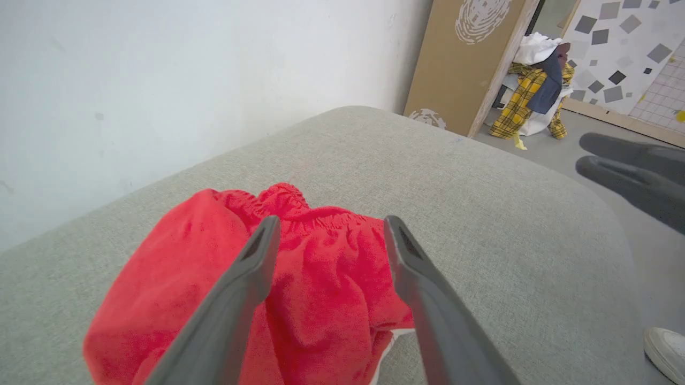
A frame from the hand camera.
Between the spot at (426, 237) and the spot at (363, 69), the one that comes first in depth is the spot at (426, 237).
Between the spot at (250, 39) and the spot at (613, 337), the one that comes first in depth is the spot at (613, 337).
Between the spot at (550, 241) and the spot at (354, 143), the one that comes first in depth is the spot at (550, 241).
